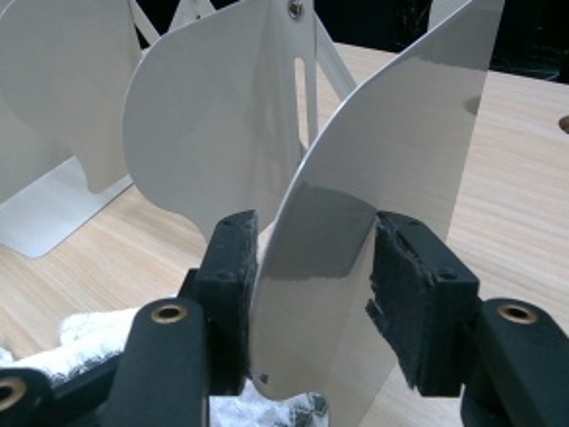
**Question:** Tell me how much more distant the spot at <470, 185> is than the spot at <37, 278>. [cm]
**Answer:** 4.6

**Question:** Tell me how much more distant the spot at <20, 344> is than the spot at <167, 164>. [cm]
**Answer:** 5.1

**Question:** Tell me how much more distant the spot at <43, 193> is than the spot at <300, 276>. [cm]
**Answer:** 26.5

